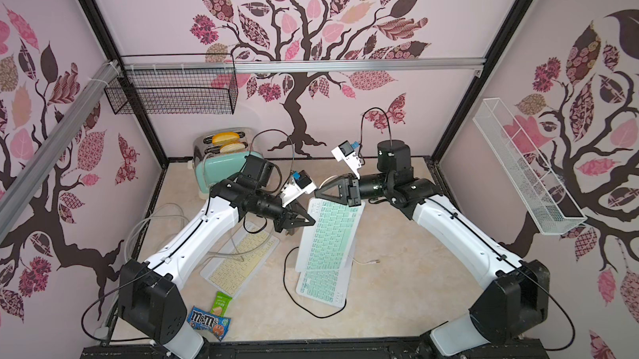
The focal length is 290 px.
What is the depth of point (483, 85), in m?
0.980
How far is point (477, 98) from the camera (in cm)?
101.7
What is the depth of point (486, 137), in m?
0.906
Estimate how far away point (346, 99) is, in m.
1.068
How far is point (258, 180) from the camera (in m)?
0.639
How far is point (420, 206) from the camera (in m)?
0.555
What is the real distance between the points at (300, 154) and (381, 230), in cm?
47.5
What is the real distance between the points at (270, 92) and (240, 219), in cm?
61.3
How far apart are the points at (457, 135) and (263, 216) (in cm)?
91.7
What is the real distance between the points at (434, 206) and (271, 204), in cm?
33.6
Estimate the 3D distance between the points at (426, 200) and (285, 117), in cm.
69.8
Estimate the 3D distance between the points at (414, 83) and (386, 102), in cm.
11.1
